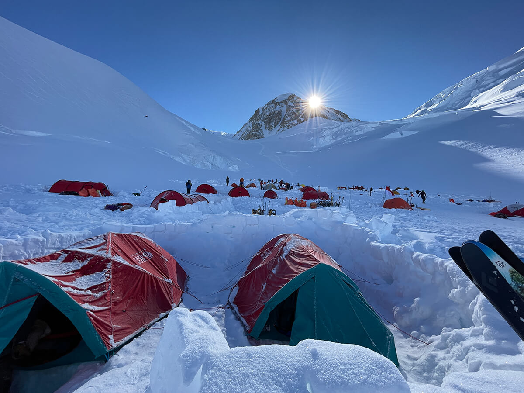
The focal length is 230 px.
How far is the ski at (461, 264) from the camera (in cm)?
241.4
